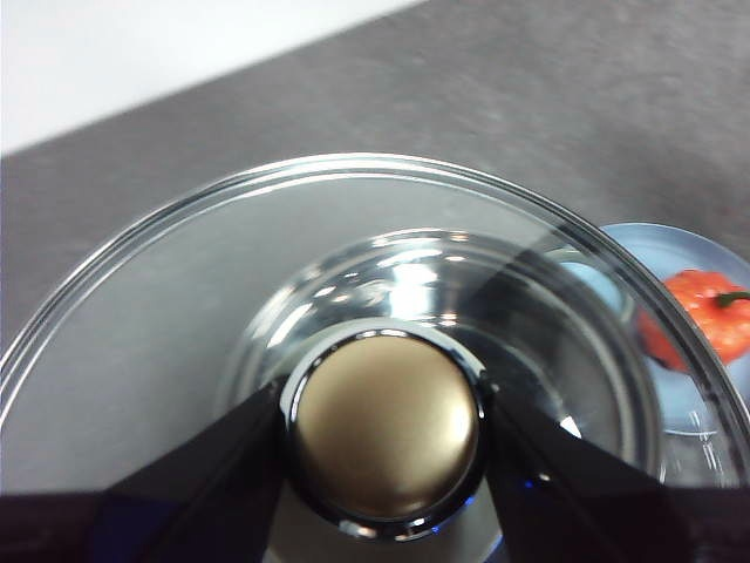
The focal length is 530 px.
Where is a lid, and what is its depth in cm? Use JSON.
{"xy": [230, 282], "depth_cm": 18.4}
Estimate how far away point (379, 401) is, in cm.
10.4
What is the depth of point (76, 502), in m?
0.057
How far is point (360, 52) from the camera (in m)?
0.754
